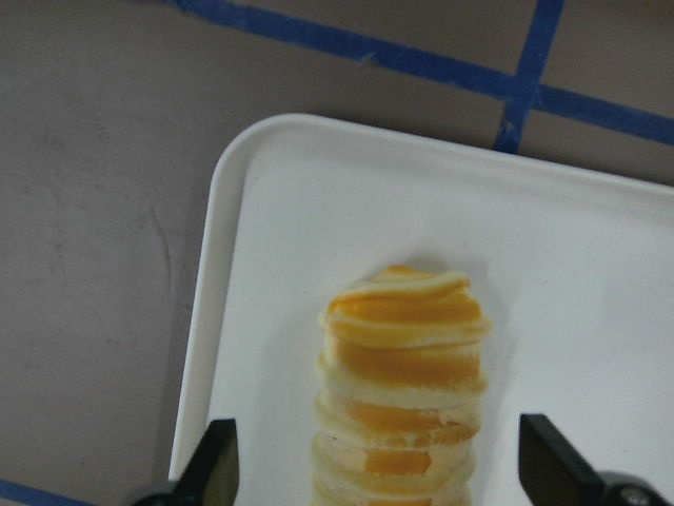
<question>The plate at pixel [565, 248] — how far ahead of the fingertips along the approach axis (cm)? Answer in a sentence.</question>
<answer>The forward distance from the fingertips along the approach axis to the plate at pixel [565, 248] is 4.7 centimeters.</answer>
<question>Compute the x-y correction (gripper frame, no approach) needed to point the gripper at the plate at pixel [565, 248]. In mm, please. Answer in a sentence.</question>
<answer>Move the gripper 81 millimeters to the right and 55 millimeters up.</answer>
